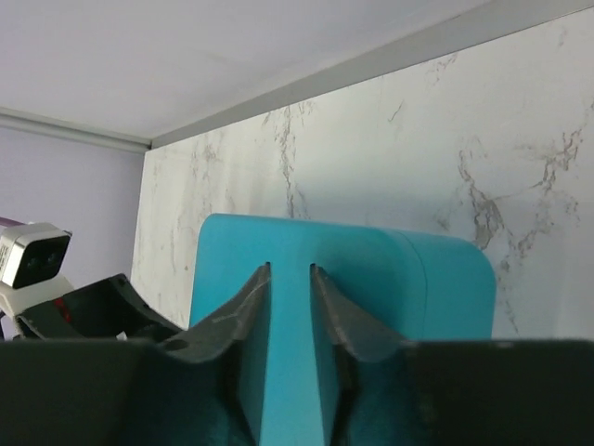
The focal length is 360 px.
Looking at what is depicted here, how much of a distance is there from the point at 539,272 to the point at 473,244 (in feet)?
0.093

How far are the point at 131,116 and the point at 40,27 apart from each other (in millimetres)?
258

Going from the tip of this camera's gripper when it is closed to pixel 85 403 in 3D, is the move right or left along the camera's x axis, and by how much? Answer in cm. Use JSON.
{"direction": "left", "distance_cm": 1.8}

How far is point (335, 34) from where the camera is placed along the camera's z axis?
9.14 inches

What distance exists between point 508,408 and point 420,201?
171mm

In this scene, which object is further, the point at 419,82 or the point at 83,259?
the point at 83,259

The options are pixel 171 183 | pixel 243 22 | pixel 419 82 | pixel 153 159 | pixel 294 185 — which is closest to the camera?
pixel 419 82

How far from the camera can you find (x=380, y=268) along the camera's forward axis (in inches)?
4.86

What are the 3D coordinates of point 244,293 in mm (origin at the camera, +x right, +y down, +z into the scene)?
(-16, 22, 114)

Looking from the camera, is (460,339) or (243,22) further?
(243,22)

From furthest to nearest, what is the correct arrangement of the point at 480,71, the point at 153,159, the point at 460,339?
the point at 153,159 → the point at 480,71 → the point at 460,339

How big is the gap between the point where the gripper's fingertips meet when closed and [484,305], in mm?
82

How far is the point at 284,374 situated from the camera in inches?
6.25

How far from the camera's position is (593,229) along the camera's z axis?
13.2cm

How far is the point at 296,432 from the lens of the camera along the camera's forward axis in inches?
5.96

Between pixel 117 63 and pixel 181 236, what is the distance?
225 mm

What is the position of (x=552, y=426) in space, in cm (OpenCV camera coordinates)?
(2.1, 1.7, 3.0)

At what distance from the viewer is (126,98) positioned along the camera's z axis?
1.465 ft

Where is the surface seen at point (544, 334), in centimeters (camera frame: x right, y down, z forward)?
(9.8, 4.3, 14.1)

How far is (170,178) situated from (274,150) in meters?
0.289

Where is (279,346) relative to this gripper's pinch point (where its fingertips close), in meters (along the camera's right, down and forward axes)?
(-0.005, 0.034, 0.015)

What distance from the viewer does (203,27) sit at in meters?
0.245

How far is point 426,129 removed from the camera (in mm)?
194

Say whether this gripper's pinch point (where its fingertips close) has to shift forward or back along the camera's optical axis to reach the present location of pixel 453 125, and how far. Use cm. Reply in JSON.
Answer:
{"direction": "forward", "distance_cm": 3.3}

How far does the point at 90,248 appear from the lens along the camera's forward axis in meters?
0.706

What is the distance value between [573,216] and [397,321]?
0.083 meters

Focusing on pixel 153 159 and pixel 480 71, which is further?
pixel 153 159
